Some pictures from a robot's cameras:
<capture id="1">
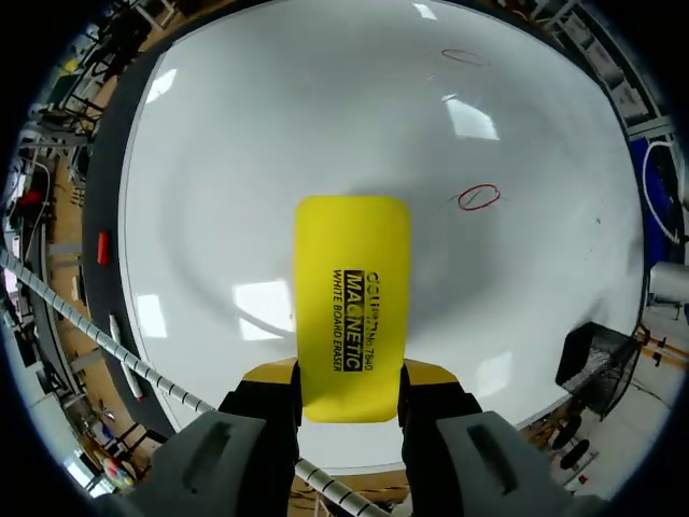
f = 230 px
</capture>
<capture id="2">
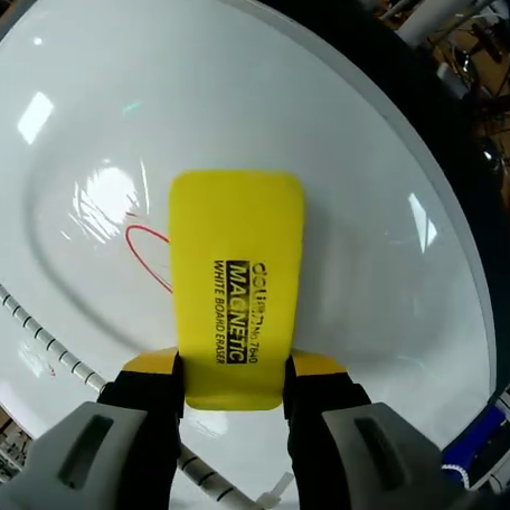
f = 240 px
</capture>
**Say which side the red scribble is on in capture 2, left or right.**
left

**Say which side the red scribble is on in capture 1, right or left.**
right

